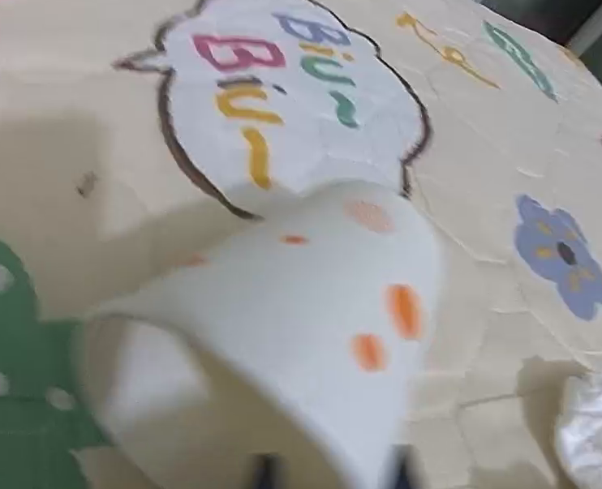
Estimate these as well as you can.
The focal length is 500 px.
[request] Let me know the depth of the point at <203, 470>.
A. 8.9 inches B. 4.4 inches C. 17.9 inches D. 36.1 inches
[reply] B. 4.4 inches
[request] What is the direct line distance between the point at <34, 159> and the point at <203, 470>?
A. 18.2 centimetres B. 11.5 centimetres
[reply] B. 11.5 centimetres
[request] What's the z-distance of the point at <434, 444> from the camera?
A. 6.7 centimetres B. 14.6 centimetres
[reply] B. 14.6 centimetres
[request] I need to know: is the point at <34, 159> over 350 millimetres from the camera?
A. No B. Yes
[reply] A. No
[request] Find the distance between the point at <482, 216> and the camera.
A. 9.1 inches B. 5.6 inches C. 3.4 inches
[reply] A. 9.1 inches
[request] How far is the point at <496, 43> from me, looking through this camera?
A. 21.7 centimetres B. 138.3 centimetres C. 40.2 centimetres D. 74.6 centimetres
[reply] C. 40.2 centimetres
